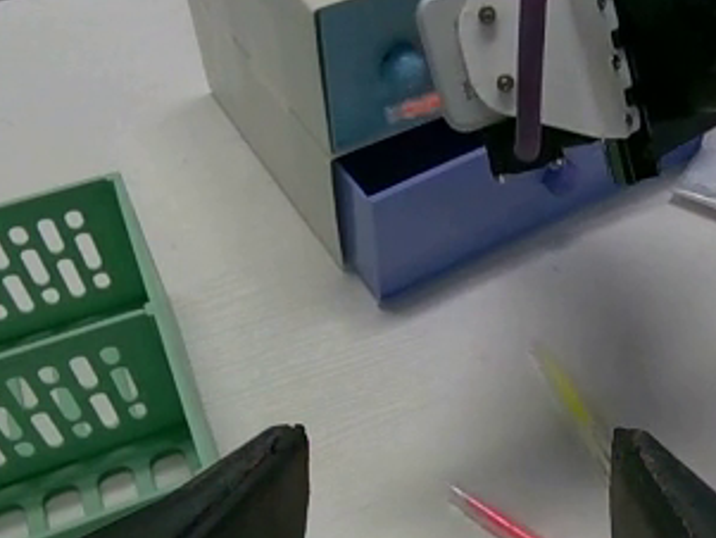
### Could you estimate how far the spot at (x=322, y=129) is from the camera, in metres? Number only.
0.435

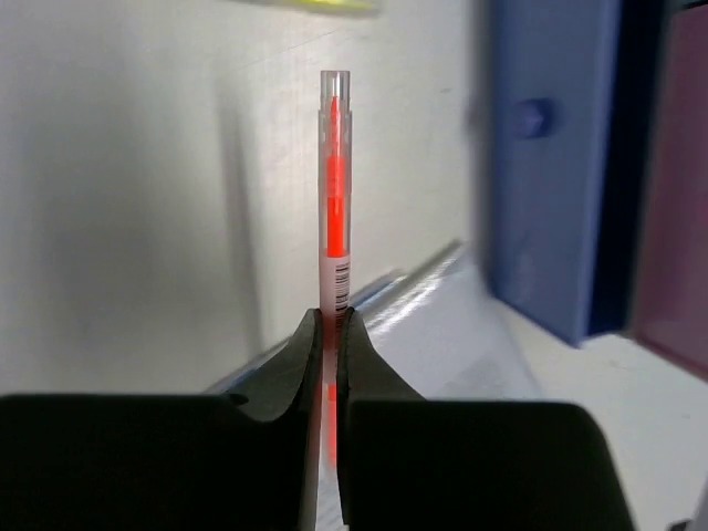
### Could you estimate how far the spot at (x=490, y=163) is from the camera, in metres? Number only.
0.257

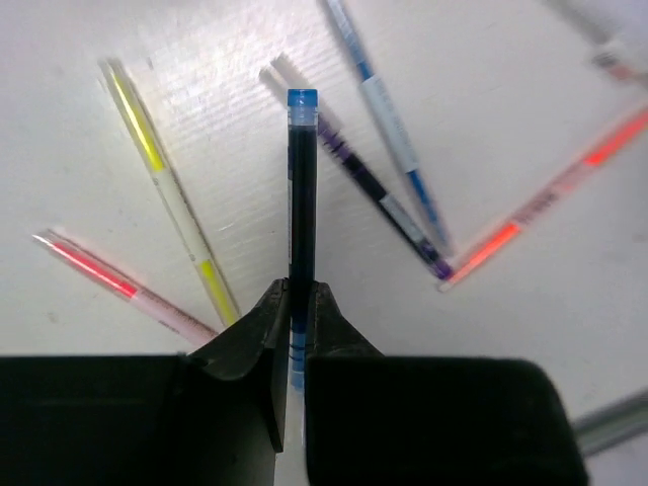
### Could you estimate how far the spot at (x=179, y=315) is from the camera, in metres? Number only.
0.211

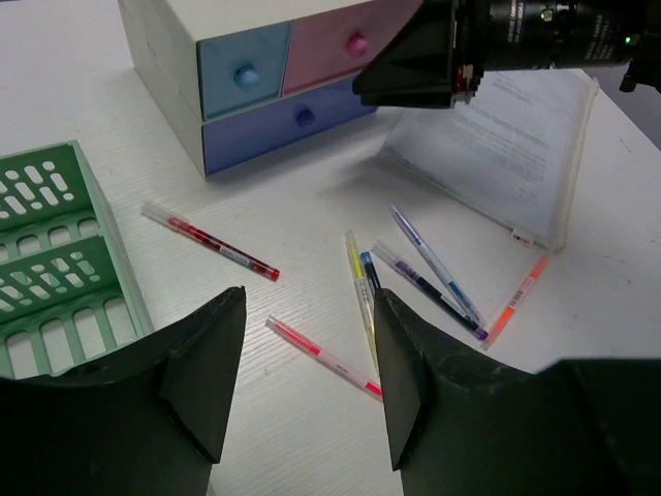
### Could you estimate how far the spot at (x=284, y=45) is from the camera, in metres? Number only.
0.317

